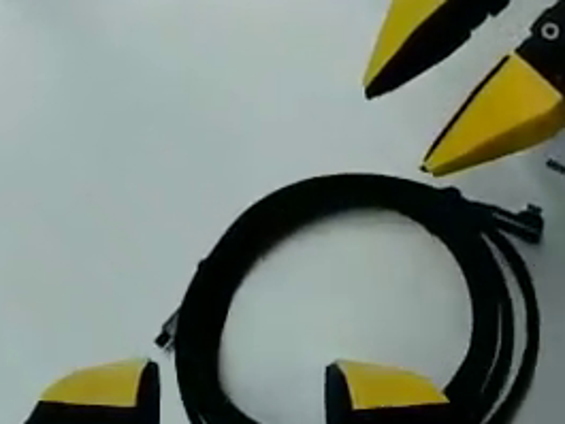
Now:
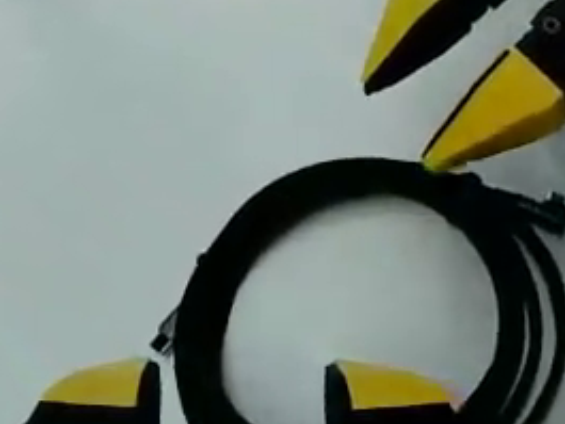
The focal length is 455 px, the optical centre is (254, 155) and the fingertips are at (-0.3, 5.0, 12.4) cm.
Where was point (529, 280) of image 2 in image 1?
[503, 284]
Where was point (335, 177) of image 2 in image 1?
[325, 191]
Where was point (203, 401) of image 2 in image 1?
[200, 394]
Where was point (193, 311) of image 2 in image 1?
[193, 313]
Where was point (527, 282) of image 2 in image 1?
[501, 285]
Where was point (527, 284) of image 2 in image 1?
[501, 287]
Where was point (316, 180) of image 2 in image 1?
[308, 193]
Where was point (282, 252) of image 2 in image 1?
[277, 259]
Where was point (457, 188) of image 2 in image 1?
[439, 201]
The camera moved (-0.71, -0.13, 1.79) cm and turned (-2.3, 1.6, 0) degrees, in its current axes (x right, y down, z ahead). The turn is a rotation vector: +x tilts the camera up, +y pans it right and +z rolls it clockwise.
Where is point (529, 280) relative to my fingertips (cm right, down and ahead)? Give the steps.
Match in image 1: (503, 284)
Lens distortion: too large to triangulate
Depth by eye: about 13.2 cm
Right of the camera: about 9.5 cm
Down from the camera: about 4.3 cm
From the fingertips = (right, down, depth) - fingertips = (9.5, 4.3, 13.2) - (-0.3, 5.0, 12.4) = (9.8, -0.7, 0.8) cm
Between the fingers? no
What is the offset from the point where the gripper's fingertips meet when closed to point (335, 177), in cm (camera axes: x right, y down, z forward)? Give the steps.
Match in image 1: (325, 191)
Lens distortion: small
Corrected for the turn = (325, 191) rotated by (2.3, -1.6, 0) degrees = (312, 173)
Shift in x = 312 - 335 = -23 px
Pixels from centre = 312 - 254 = 58 px
Depth = (focal length * move right - pixels from centre * move ahead) / shift = (455 * (-0.71) - 58 * 1.79) / (-23) = (-323.05 - 103.82) / (-23) = -426.87 / (-23) = 18.6 cm
Right of the camera = (x - centre x) * depth / focal length = (335 - 254) * 18.6 / 455 = 3.3 cm
Down from the camera = (y - centre y) * depth / focal length = (177 - 155) * 18.6 / 455 = 0.9 cm
From the fingertips = (right, down, depth) - fingertips = (3.3, 0.9, 18.6) - (-0.3, 5.0, 12.4) = (3.6, -4.1, 6.2) cm
Between the fingers? no
